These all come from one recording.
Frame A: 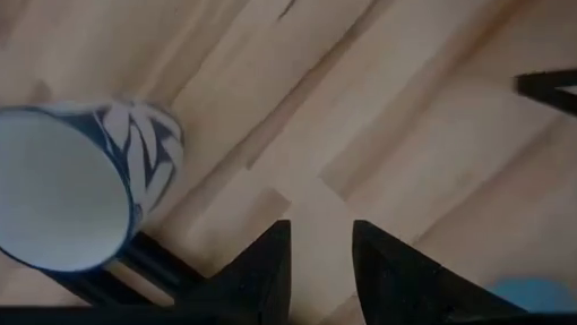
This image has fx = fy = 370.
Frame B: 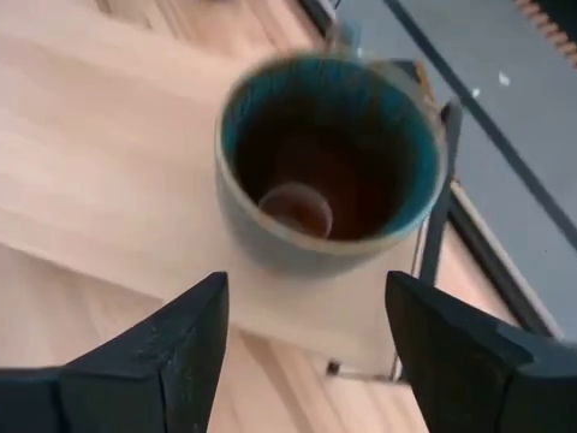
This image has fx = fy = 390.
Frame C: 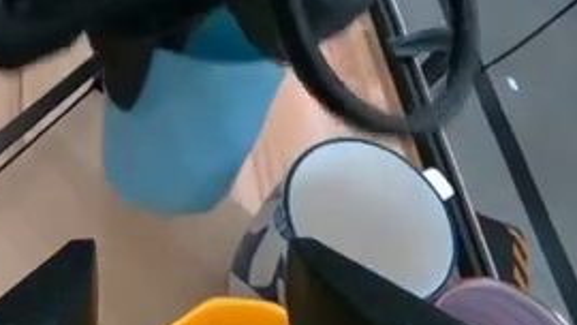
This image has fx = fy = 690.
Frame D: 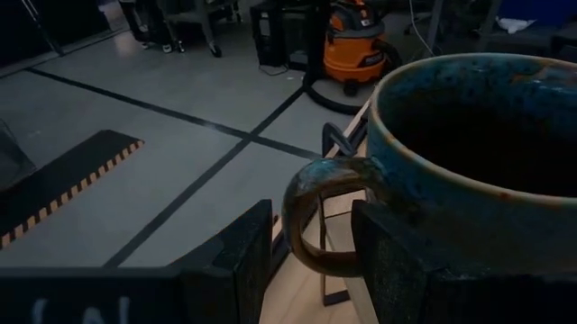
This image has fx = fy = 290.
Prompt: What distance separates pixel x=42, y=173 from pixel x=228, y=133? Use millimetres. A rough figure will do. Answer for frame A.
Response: roughly 123 mm

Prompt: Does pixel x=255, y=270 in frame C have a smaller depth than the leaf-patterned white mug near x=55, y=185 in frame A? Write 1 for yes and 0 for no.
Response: 0

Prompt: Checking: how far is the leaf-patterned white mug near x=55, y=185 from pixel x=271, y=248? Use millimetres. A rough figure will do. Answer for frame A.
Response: roughly 134 mm

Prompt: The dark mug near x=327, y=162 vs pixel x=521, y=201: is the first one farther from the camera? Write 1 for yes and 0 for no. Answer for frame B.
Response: 0

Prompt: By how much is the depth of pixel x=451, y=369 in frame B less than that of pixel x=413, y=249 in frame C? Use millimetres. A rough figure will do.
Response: 261 mm

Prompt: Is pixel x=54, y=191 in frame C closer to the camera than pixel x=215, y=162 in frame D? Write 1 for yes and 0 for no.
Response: 1

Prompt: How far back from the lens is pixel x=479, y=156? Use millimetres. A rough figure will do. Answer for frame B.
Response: roughly 1589 mm

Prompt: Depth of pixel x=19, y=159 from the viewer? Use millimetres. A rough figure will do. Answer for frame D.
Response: roughly 1897 mm

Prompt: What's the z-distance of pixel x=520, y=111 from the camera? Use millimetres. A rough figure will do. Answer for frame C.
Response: roughly 2245 mm

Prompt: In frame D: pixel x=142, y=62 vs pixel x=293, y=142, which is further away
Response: pixel x=142, y=62

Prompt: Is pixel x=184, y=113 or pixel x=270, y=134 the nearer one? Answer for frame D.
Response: pixel x=270, y=134

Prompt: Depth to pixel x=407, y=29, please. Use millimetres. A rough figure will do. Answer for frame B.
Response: roughly 1773 mm

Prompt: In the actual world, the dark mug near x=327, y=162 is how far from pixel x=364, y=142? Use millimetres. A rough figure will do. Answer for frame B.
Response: roughly 34 mm

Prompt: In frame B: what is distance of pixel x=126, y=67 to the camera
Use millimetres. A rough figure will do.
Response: roughly 295 mm

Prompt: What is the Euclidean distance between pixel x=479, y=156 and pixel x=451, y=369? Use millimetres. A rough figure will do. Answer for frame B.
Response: roughly 1705 mm

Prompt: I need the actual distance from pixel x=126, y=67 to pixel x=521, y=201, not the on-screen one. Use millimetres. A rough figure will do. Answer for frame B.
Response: roughly 1621 mm

